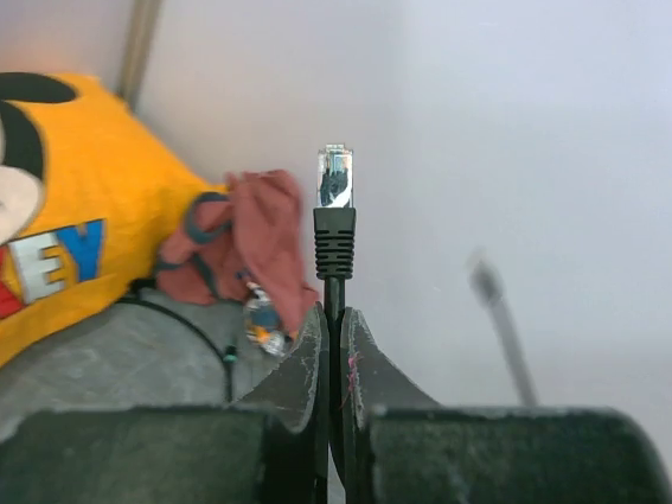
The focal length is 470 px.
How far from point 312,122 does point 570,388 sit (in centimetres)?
46.9

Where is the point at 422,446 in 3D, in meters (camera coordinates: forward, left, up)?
(0.032, -0.006, -0.014)

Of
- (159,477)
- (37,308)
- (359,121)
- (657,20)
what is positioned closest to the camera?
(159,477)

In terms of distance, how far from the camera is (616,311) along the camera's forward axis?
19.34 inches

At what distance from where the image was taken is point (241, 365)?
2.049ft

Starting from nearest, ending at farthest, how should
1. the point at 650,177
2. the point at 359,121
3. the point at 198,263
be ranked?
the point at 650,177
the point at 359,121
the point at 198,263

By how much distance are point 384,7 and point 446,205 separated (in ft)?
0.783

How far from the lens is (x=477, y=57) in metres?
0.489

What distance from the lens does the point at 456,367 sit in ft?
2.060

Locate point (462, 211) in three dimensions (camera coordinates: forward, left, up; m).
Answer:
(0.552, -0.152, 0.048)

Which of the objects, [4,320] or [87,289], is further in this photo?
[87,289]

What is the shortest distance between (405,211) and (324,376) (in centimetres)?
51.6

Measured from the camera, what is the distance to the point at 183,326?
2.040 feet

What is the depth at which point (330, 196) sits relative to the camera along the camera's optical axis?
0.484ft

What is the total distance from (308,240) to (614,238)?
0.402 metres

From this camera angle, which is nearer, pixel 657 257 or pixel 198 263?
pixel 657 257

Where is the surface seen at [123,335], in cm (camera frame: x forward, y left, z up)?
(57.7, 26.4, -10.3)

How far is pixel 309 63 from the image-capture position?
602 millimetres

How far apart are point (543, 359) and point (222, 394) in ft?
1.313

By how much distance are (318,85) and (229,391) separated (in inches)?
16.19

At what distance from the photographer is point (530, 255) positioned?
0.525m

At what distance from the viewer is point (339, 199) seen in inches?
5.79

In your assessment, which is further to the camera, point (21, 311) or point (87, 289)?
point (87, 289)
